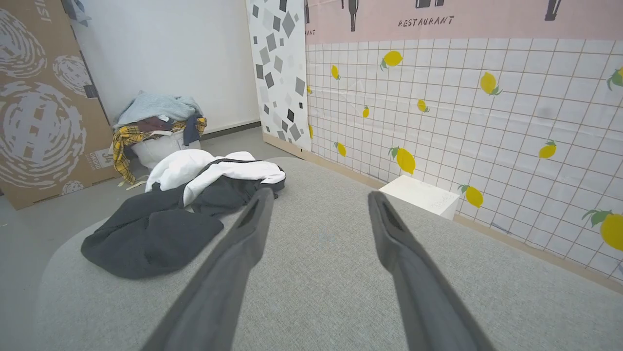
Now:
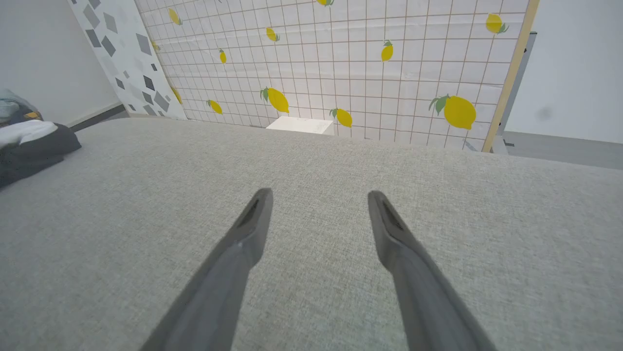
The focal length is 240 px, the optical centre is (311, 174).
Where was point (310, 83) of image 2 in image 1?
[447, 155]
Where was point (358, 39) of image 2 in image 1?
[517, 131]
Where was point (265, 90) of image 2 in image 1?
[396, 149]
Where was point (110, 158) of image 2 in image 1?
[317, 208]
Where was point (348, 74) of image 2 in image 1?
[494, 158]
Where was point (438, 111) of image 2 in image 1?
[593, 223]
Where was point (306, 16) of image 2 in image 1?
[465, 99]
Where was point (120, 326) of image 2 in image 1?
out of view
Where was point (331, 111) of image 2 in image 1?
[460, 186]
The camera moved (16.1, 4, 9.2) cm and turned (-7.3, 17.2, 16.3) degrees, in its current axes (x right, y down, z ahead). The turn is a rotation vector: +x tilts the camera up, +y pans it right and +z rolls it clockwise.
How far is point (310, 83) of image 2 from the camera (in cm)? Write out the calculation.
Same point in image 1: (447, 155)
Lens distortion: small
Corrected for the turn = (447, 155) rotated by (7.3, -17.2, -16.3) degrees = (353, 103)
Parallax in x = 353 - 310 = 43 px
Pixels from centre = 353 - 311 = 42 px
Depth = (focal length * move right - pixels from centre * move ahead) / parallax = (240 * 16.1 - 42 * 9.2) / 43 = (3864 - 386.4) / 43 = 3477.6 / 43 = 80.9 cm
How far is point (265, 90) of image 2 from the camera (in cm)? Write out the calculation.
Same point in image 1: (396, 149)
Lens distortion: small
Corrected for the turn = (396, 149) rotated by (7.3, -17.2, -16.3) degrees = (308, 107)
Parallax in x = 308 - 265 = 43 px
Pixels from centre = 308 - 311 = -3 px
Depth = (focal length * move right - pixels from centre * move ahead) / parallax = (240 * 16.1 - (-3) * 9.2) / 43 = (3864 - (-27.6)) / 43 = 3891.6 / 43 = 90.5 cm
